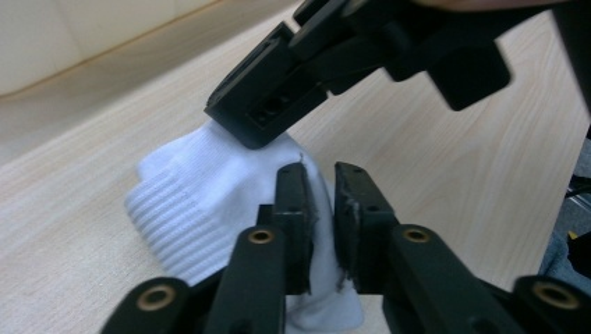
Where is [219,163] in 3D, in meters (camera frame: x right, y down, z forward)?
(-0.024, -0.001, 0.094)

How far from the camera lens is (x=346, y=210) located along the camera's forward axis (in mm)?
83

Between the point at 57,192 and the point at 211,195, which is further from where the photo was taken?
the point at 57,192

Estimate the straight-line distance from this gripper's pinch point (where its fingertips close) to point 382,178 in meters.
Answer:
0.07

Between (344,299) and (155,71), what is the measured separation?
0.15m

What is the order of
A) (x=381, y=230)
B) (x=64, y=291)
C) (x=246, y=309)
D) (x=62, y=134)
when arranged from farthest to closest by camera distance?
1. (x=62, y=134)
2. (x=64, y=291)
3. (x=381, y=230)
4. (x=246, y=309)

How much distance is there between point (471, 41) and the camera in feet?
0.22

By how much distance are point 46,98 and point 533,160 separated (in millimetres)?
291

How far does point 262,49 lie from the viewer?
9.7cm

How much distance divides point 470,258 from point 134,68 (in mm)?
210

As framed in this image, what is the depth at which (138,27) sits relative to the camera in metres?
0.17

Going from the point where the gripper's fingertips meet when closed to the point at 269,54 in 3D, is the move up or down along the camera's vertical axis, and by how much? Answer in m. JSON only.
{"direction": "up", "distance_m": 0.041}

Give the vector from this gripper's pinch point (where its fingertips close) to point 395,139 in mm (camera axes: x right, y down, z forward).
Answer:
(51, -24, 71)

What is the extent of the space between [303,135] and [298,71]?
83 mm

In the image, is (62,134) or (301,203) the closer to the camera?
(301,203)

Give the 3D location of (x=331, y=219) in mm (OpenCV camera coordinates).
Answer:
(11, 16, 93)

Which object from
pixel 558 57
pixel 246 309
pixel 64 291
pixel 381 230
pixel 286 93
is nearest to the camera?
pixel 246 309

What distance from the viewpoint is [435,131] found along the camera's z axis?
195 millimetres

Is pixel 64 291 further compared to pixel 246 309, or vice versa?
pixel 64 291

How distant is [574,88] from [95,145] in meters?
0.35

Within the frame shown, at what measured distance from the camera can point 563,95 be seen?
9.62 inches

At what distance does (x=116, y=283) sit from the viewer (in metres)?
0.12

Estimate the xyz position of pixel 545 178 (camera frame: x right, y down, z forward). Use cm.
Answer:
(16.6, 0.8, 19.9)

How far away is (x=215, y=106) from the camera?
10.0 cm

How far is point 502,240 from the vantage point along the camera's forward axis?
0.17 metres

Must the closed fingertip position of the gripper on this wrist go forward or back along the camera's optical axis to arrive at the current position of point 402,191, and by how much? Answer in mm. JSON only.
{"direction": "forward", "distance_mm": 57}
